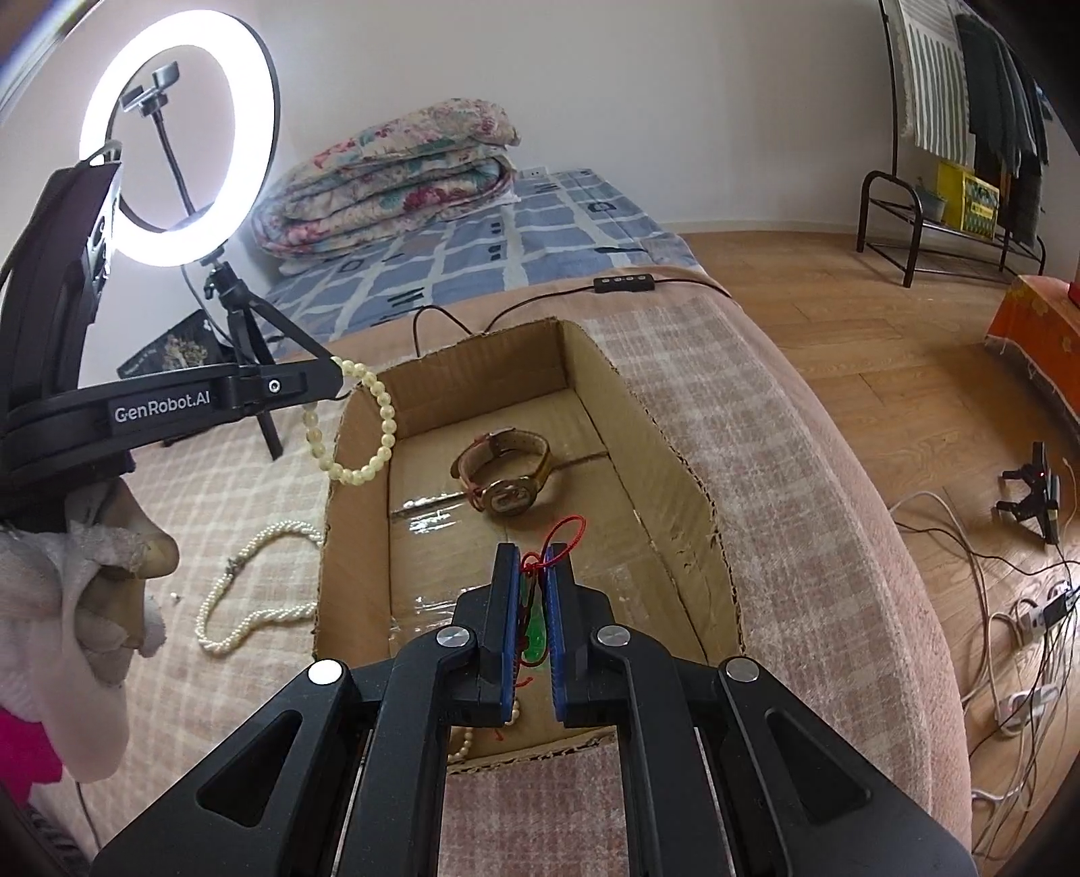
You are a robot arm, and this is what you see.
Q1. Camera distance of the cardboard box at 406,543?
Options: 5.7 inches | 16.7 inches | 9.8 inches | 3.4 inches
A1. 9.8 inches

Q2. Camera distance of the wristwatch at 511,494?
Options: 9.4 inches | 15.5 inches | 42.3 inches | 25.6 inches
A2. 9.4 inches

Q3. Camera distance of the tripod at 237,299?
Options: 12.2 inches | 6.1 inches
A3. 12.2 inches

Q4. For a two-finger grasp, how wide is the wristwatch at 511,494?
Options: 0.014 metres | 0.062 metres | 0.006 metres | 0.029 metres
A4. 0.062 metres

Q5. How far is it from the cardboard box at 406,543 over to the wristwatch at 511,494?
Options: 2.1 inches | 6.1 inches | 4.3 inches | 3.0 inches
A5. 3.0 inches

